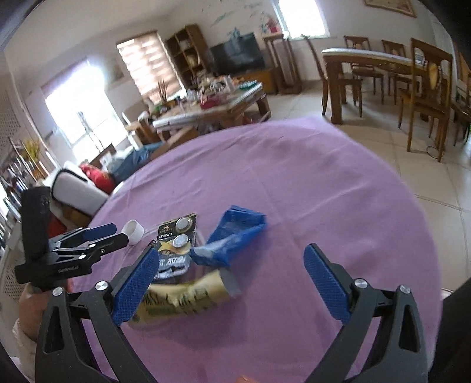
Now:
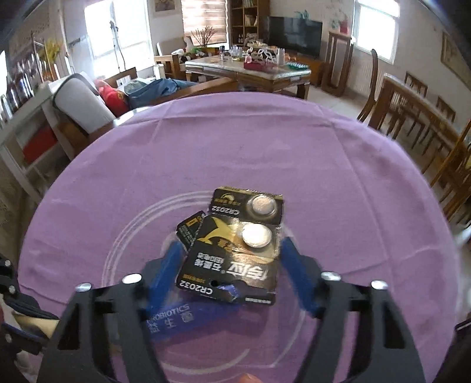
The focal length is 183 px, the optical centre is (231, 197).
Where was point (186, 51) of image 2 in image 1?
[150, 112]
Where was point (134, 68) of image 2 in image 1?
[111, 145]
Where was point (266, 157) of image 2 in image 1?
[187, 190]
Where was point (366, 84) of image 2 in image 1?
[315, 69]
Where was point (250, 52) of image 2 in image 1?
[203, 91]
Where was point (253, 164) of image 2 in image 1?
[178, 199]
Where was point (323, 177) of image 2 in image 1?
[223, 186]
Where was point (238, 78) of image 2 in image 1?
[200, 121]
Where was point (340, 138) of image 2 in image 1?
[244, 147]
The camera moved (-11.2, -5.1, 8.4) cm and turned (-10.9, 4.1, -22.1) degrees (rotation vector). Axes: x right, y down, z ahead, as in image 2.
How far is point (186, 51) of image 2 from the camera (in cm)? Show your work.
In image 1: (150, 112)
Lens distortion: too large to triangulate
Depth ≈ 225.2 cm
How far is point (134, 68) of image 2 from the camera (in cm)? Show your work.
In image 1: (111, 145)
Lens distortion: too large to triangulate
Depth ≈ 188.8 cm
